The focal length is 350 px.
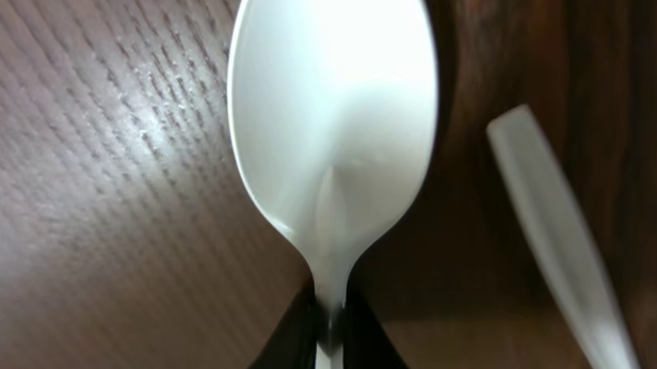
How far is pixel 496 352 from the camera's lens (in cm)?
10.2

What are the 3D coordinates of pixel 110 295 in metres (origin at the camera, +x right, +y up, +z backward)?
(-0.063, -0.032, -0.098)

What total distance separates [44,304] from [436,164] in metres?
0.118

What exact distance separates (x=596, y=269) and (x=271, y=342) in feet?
0.273

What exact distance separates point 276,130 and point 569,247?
7.7cm

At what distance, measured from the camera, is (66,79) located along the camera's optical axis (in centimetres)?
7.2

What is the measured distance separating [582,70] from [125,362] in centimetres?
14.7

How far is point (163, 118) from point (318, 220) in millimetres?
42

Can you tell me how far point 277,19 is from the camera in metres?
0.066

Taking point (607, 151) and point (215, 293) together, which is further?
point (215, 293)

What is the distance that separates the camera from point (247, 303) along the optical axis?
9.7 centimetres

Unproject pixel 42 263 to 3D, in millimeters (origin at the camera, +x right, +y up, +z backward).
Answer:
(-79, -22, -94)

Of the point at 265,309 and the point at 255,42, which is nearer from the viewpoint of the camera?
the point at 255,42

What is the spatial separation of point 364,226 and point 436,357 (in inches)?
2.06

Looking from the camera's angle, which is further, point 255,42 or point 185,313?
point 185,313

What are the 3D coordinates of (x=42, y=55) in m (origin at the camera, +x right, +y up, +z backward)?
(-0.059, 0.026, -0.070)

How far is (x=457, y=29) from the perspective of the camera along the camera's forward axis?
2.58 inches

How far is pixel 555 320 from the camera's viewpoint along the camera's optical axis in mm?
96

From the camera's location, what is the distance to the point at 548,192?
79 millimetres

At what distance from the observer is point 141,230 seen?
0.088 meters

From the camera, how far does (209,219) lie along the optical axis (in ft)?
0.281
